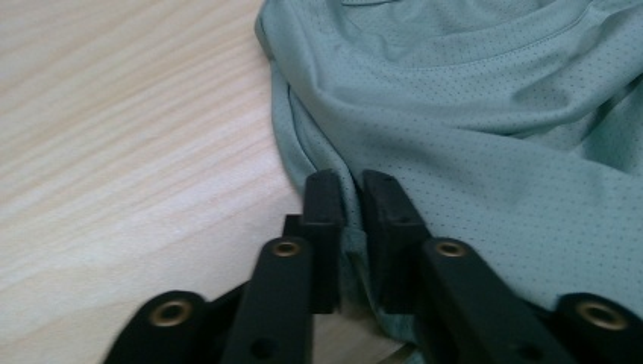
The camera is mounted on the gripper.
What's the depth to the spot at pixel column 237, row 182? (in metres) Leave out the unit. Answer: 0.123
What distance is the shirt at column 492, row 114 from the camera at? (in metres) Leave out the unit. Answer: 0.114
How far off is the spot at pixel column 53, row 196 from whoever took this picture? (in metres) Leave out the unit. Answer: 0.119
